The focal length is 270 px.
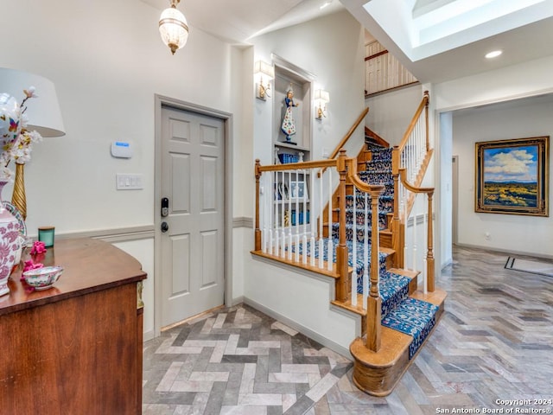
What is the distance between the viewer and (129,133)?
2.10 m

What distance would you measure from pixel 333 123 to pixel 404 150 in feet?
3.73

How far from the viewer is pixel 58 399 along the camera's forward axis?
2.64 ft

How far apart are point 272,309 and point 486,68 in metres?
3.93

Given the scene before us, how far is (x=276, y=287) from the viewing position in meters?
2.57

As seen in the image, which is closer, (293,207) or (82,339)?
(82,339)

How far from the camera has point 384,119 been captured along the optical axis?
5.25 metres

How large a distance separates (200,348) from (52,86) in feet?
6.50

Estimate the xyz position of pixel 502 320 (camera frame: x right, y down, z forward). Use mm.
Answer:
(2183, 1090, 2570)

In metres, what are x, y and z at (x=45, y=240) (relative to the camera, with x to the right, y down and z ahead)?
(-1.28, 0.18, 1.47)

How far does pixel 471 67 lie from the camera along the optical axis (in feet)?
11.0

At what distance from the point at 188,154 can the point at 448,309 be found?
3.11 m

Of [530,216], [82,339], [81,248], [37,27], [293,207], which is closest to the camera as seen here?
[82,339]

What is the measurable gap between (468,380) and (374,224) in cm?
122

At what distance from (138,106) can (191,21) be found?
92 centimetres

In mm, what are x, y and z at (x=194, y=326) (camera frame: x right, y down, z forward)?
(-763, 1110, 2484)

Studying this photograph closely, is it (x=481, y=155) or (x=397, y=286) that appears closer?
(x=397, y=286)

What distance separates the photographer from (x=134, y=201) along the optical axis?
84.7 inches

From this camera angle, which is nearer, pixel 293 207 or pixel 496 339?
pixel 496 339

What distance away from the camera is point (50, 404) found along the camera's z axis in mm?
789

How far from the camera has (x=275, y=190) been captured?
294cm

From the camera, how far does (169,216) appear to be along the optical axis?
2.43 meters

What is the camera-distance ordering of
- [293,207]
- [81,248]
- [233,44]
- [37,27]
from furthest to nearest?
[293,207] > [233,44] > [37,27] > [81,248]
